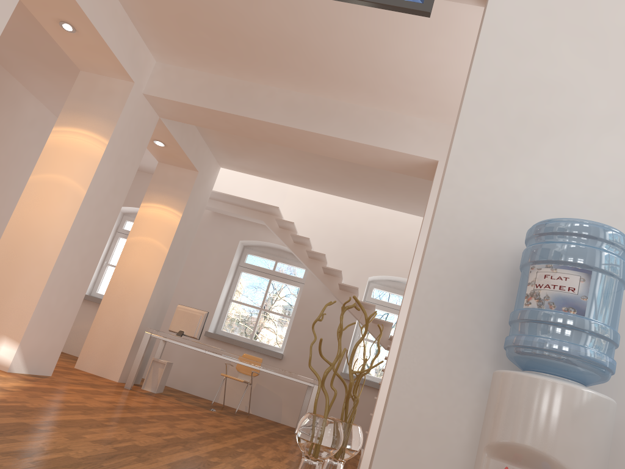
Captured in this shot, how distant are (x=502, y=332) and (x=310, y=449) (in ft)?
3.06

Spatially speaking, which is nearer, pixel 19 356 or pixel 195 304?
pixel 19 356

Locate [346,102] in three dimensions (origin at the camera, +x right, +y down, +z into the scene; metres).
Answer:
(0.34, -1.33, 5.45)

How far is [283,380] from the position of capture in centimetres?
855

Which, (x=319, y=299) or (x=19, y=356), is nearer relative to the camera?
(x=19, y=356)

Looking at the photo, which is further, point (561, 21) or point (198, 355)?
point (198, 355)

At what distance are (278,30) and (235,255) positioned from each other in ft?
17.1

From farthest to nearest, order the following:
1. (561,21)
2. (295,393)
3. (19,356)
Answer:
(295,393), (19,356), (561,21)

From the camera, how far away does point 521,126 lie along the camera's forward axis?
255 centimetres

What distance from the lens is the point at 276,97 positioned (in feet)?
18.2

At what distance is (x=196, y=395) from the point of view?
28.2 feet

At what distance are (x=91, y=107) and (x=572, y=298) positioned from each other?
16.5 ft

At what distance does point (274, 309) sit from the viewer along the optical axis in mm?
11030

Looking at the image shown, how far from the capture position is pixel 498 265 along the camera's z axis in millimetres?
2367

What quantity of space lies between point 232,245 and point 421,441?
290 inches

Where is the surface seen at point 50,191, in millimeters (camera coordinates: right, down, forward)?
(-2531, -416, 5238)

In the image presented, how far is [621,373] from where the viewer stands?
2189 mm

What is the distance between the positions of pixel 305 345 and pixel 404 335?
6498 millimetres

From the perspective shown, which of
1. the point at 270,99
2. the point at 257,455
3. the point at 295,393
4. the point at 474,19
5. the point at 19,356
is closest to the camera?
the point at 474,19

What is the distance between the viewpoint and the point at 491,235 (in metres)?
2.41

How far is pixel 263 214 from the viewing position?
8.70 m

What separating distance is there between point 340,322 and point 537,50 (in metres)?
1.65

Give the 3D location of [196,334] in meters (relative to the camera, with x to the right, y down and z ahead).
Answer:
(-1.49, 1.28, 6.96)
